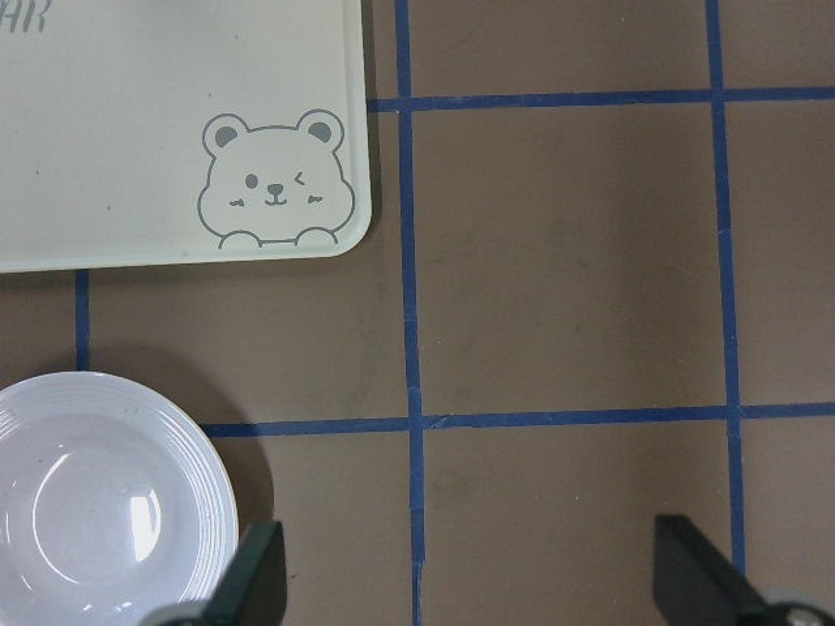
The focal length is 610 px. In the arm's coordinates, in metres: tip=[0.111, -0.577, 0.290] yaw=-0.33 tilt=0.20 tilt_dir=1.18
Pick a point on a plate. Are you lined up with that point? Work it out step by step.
Plate: pixel (120, 514)
Where the gripper would land: (434, 424)
Gap right in the image ≈ -0.233 m
Gap up in the image ≈ -0.059 m
Image right, in the arm's axes = (cos(yaw), sin(yaw)) = (cos(-0.33), sin(-0.33)) = (0.946, -0.324)
Image up, in the arm's axes = (-sin(yaw), cos(yaw)) = (0.324, 0.946)
Move = gap right × image right + gap up × image up = -0.233 × (0.946, -0.324) + (-0.059) × (0.324, 0.946) = (-0.240, 0.020) m
Target = tip + move = (0.111, -0.577) + (-0.240, 0.020) = (-0.129, -0.557) m
Length of the move = √((-0.240)² + 0.020²) = 0.241 m
Lined up (within 0.02 m)? 0.241 ≥ 0.02, so no
